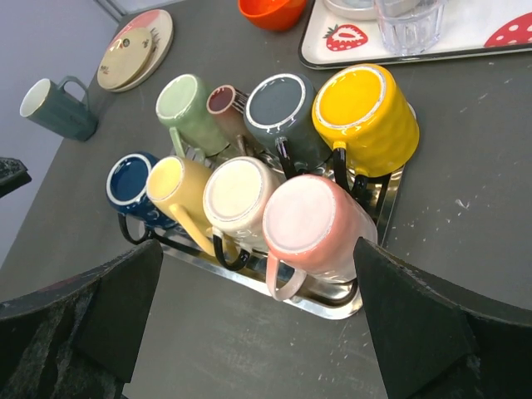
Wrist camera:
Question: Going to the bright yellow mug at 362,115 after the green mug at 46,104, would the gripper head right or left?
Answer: right

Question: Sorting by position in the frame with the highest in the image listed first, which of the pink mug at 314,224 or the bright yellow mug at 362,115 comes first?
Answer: the bright yellow mug

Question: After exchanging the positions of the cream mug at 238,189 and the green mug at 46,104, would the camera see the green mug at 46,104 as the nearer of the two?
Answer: yes

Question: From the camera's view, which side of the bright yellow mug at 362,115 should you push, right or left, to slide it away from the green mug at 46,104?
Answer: left

